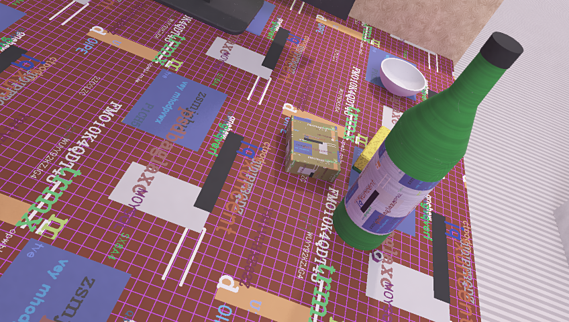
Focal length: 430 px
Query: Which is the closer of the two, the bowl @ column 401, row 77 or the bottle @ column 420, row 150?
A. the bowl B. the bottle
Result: B
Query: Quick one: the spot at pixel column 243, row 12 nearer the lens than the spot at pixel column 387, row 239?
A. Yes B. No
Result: B
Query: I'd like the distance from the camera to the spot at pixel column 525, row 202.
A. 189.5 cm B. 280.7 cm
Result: A
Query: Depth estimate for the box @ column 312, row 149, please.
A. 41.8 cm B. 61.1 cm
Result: B
